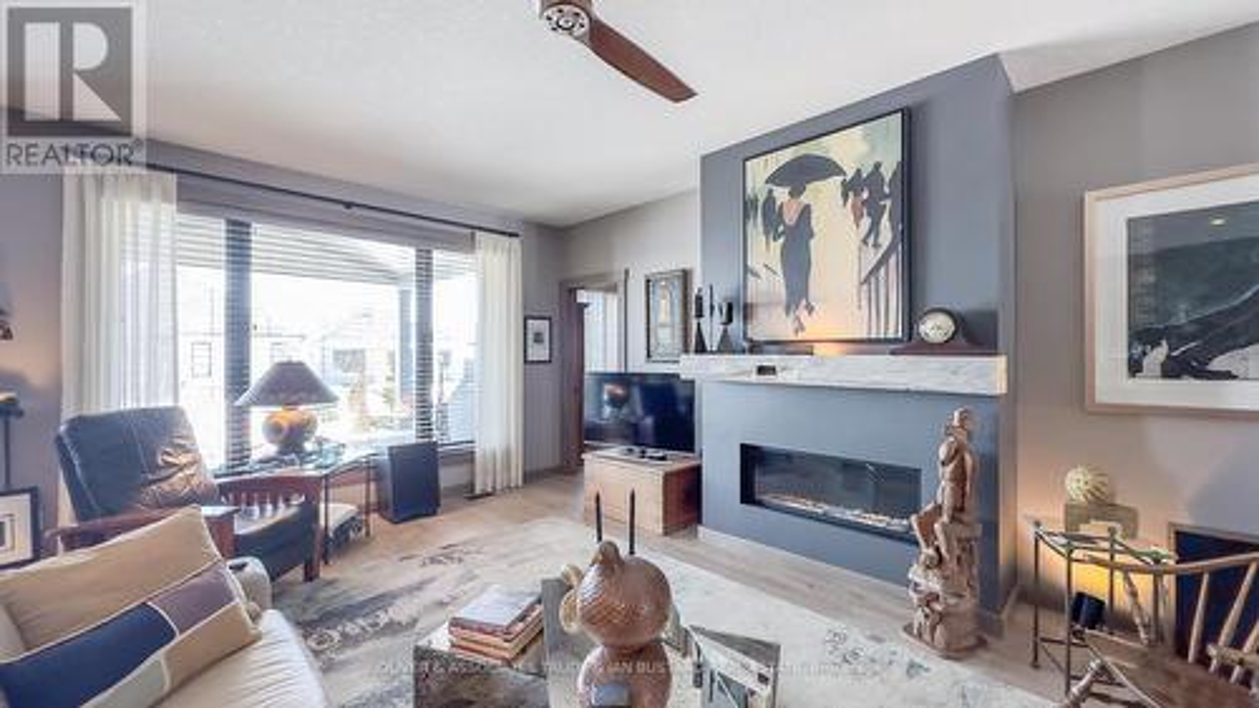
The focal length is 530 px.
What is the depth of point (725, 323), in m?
3.42
